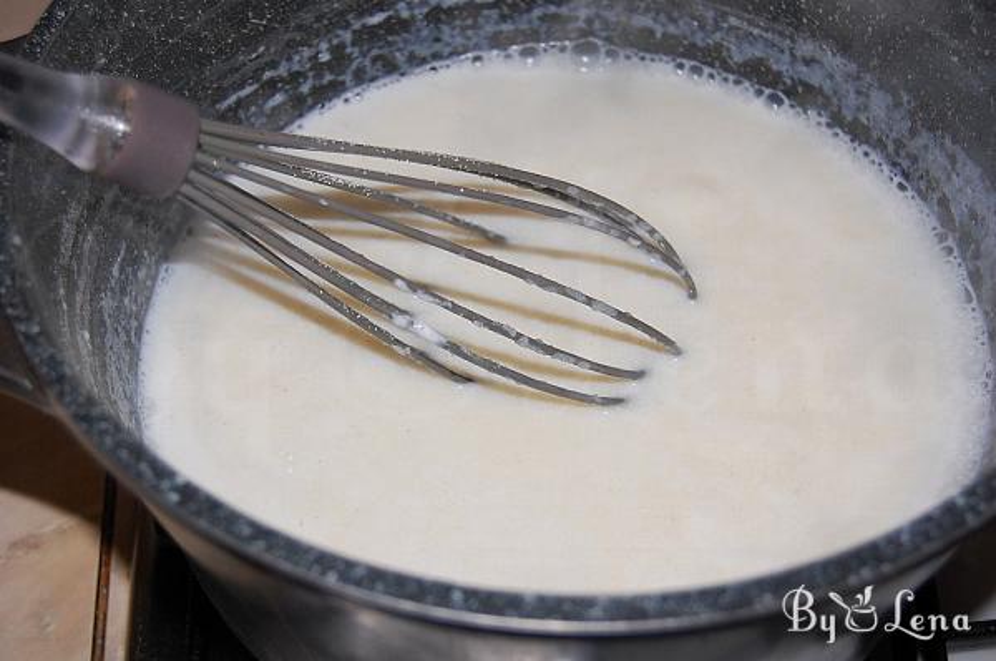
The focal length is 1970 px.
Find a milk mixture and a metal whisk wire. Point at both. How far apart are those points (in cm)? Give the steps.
Milk mixture: at (568, 480), depth ≈ 44.8 cm
Metal whisk wire: at (269, 244), depth ≈ 46.1 cm
Difference across the image ≈ 8.8 cm
Depth difference = 46.1 - 44.8 = 1.3 cm
Straight-line distance = sqrt(difference across the image^2 + depth difference^2) = sqrt(8.8^2 + 1.3^2) = 8.9 cm
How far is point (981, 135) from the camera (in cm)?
49.4
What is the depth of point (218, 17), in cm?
49.9
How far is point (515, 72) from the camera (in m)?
0.555
